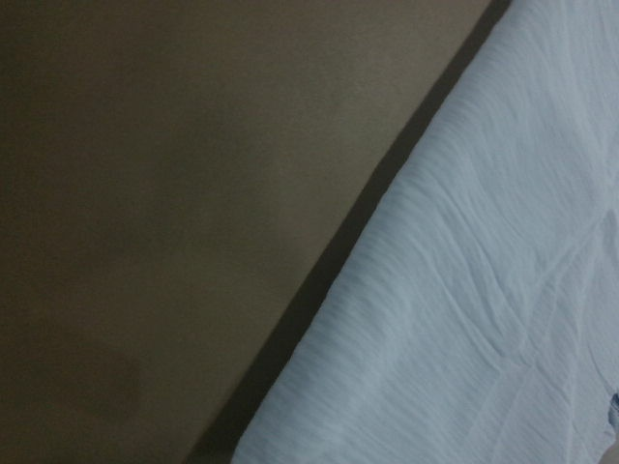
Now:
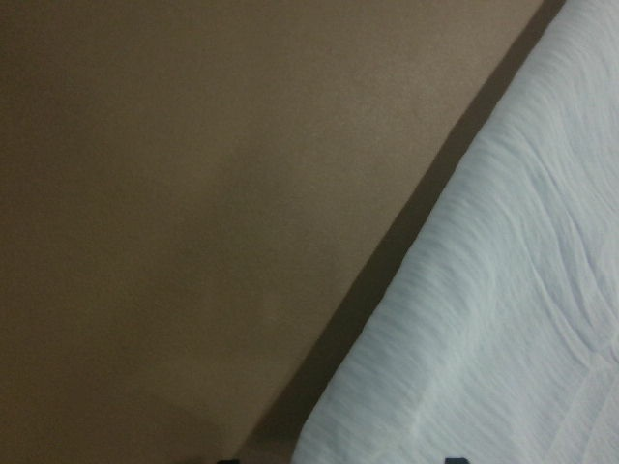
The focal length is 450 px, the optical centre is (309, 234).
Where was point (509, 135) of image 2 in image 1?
[422, 179]
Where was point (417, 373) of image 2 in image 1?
[338, 392]
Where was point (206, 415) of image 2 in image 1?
[152, 439]
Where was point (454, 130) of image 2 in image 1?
[374, 177]
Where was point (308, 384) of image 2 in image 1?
[243, 405]
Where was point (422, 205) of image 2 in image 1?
[345, 244]
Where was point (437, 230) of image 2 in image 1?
[357, 267]
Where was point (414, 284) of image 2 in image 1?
[336, 316]
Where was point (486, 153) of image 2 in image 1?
[402, 195]
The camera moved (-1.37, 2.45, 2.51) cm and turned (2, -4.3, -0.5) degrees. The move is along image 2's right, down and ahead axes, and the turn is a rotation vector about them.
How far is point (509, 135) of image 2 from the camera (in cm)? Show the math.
Same point in image 1: (422, 179)
Lens distortion: small
Without the rotation = (422, 179) rotated by (-2, 4.3, 0.5) degrees = (459, 195)
Shift in y = 195 − 135 = 60 px
Pixels from centre = 195 − 234 = -39 px
Depth = (focal length × move down − pixels from centre × move ahead) ÷ shift = (450 × 2.45 − (-39) × 2.51) ÷ 60 = (1102.5 − (-97.89)) ÷ 60 = 1200.39 ÷ 60 = 20.0 cm
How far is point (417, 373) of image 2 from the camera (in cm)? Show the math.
Same point in image 1: (338, 392)
Lens distortion: small
Without the rotation = (338, 392) rotated by (-2, 4.3, 0.5) degrees = (371, 412)
Shift in x = 371 − 417 = -46 px
Pixels from centre = 371 − 309 = 62 px
Depth = (focal length × move right − pixels from centre × move ahead) ÷ shift = (450 × (-1.37) − 62 × 2.51) ÷ (-46) = (-616.5 − 155.62) ÷ (-46) = -772.12 ÷ (-46) = 16.8 cm
